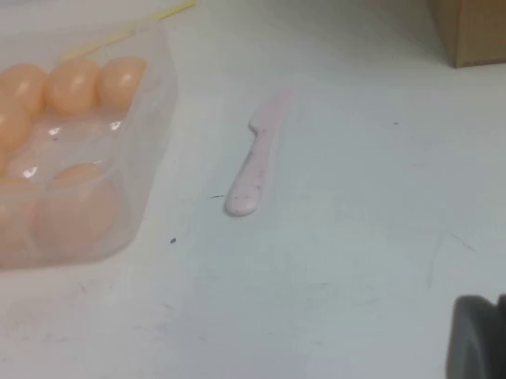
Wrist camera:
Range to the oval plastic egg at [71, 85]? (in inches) 17.8 inches
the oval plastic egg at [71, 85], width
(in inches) 1.6 inches
